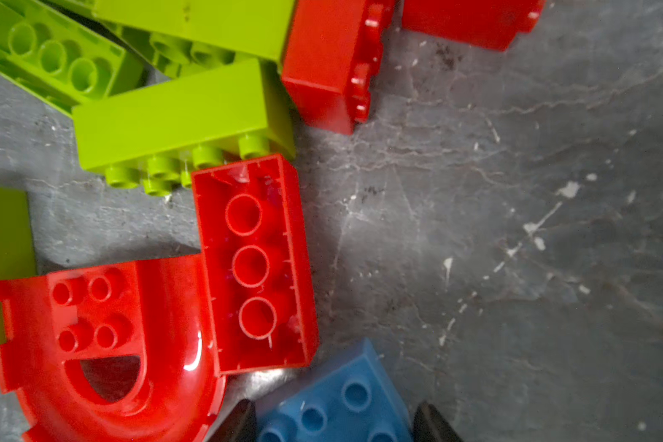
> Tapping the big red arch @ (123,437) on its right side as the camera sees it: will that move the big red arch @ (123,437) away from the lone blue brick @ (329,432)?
yes
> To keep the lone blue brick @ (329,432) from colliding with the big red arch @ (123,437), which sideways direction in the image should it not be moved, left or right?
left
